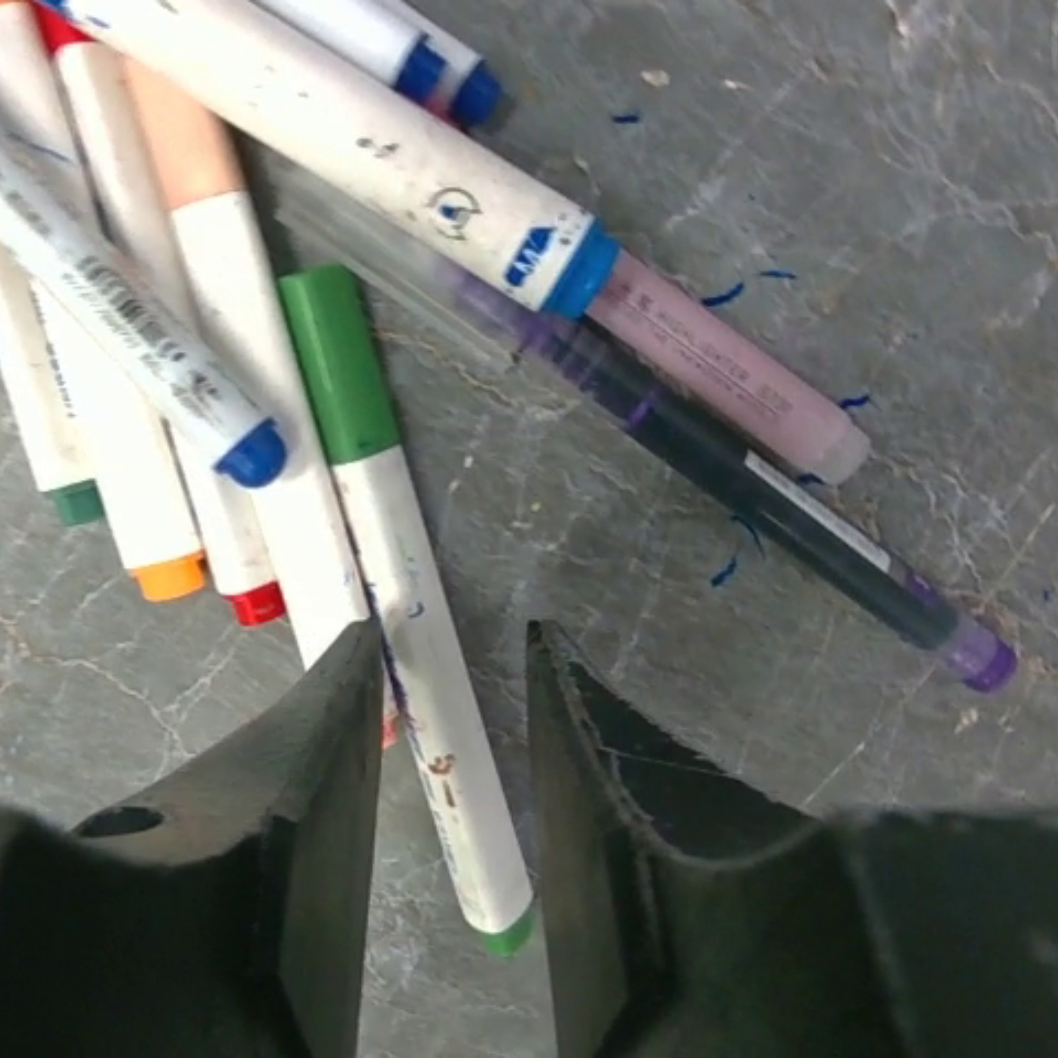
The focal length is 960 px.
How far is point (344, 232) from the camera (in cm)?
15.4
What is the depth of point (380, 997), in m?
0.184
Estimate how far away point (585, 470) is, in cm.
16.0
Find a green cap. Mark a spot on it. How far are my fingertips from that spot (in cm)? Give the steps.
Where the fingertips would meet: at (454, 639), depth ~ 15.0 cm
Green cap: at (322, 307), depth ~ 14.7 cm
Forward = object depth - fingertip depth = 14.7 - 15.0 = -0.3 cm
Right of the fingertips ~ -2.0 cm
Down from the fingertips ~ -5.1 cm
Distance = sqrt(forward**2 + right**2 + down**2) = sqrt((-0.3)**2 + (-2.0)**2 + (-5.1)**2) = 5.5 cm
